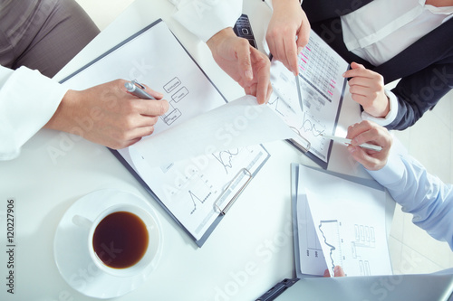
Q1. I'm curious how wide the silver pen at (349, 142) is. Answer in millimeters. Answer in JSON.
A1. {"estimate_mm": 8}

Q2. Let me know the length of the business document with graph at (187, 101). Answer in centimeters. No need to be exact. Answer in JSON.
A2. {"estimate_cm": 31}

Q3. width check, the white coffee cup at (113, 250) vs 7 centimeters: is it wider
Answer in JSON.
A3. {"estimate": true}

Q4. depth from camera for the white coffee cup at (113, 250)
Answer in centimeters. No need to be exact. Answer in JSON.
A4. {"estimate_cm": 54}

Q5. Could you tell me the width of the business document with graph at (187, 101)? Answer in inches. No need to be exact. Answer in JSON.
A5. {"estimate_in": 7}

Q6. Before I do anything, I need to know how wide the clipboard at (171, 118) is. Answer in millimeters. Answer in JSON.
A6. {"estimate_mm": 190}

